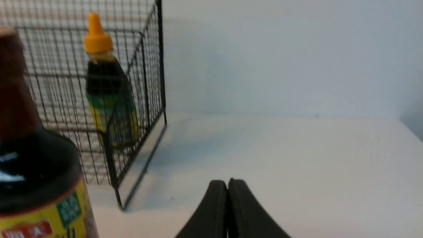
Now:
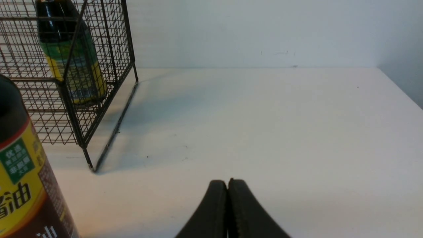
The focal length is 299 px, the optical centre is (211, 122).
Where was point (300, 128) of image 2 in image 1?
[316, 179]
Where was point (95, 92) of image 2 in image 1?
[130, 136]
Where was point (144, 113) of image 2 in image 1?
[170, 155]
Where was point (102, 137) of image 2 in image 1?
[131, 176]
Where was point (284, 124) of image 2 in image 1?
[301, 174]
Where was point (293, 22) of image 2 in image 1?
[313, 75]
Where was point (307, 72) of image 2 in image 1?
[326, 121]
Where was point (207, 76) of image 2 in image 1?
[229, 121]
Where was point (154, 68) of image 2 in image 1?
[182, 111]
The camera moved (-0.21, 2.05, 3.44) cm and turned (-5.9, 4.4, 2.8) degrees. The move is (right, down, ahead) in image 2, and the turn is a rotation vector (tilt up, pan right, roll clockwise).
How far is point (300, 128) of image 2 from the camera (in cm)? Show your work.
Same point in image 1: (316, 179)
Lens distortion: small
Corrected for the turn = (316, 179) rotated by (5.9, -4.4, -2.8) degrees = (291, 142)
Shift in y = 142 - 128 = 14 px
Pixels from centre = 142 - 122 = 20 px
Depth = (focal length × move down - pixels from centre × move ahead) / shift = (299 × 2.05 - 20 × 3.44) / 14 = (612.95 - 68.8) / 14 = 544.15 / 14 = 38.9 cm
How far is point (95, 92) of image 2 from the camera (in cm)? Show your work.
Same point in image 1: (130, 136)
Lens distortion: small
Corrected for the turn = (130, 136) rotated by (5.9, -4.4, -2.8) degrees = (105, 110)
Shift in y = 110 - 92 = 18 px
Pixels from centre = 110 - 122 = -12 px
Depth = (focal length × move down - pixels from centre × move ahead) / shift = (299 × 2.05 - (-12) × 3.44) / 18 = (612.95 - (-41.28)) / 18 = 654.23 / 18 = 36.3 cm
